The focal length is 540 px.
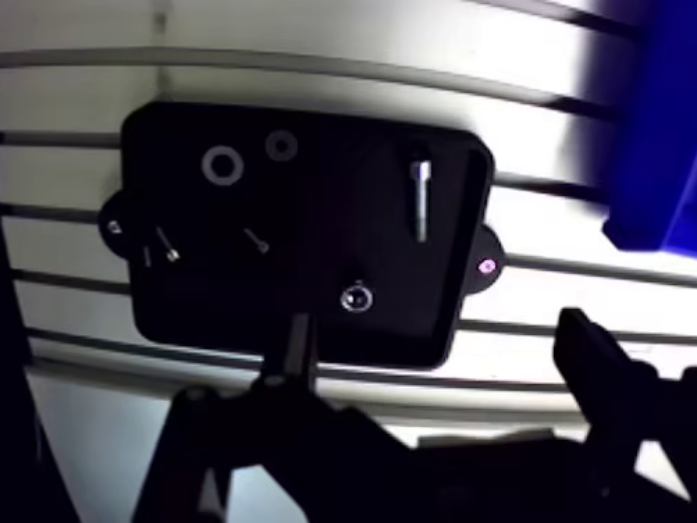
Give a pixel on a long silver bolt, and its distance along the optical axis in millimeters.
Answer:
(422,196), 282 millimeters

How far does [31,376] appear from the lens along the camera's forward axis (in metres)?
0.351

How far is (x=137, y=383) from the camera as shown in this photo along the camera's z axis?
0.362m

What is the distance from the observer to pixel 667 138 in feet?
0.752

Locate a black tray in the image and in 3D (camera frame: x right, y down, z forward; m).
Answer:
(313, 181), at (-0.019, -0.044, 0.289)

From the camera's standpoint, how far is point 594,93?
0.875 feet

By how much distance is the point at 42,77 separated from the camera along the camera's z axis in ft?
0.860

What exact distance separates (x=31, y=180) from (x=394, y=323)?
0.814 feet

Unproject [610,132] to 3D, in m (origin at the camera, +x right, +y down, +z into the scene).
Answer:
(0.152, -0.075, 0.277)

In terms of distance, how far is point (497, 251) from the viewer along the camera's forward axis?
0.998 ft

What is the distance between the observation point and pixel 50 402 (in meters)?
0.364

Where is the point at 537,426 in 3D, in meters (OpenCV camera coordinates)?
(0.143, 0.124, 0.373)

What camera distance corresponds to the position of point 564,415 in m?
0.380

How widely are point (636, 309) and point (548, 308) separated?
0.229ft

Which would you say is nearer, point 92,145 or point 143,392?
point 92,145

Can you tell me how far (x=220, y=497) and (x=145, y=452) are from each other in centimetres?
32.5

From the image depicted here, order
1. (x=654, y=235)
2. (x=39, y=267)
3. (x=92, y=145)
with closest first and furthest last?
(x=654, y=235), (x=92, y=145), (x=39, y=267)

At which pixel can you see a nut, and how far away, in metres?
(356,298), 0.316 metres

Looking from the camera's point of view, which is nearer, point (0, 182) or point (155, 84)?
point (155, 84)

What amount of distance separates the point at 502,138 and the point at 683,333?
0.217 meters
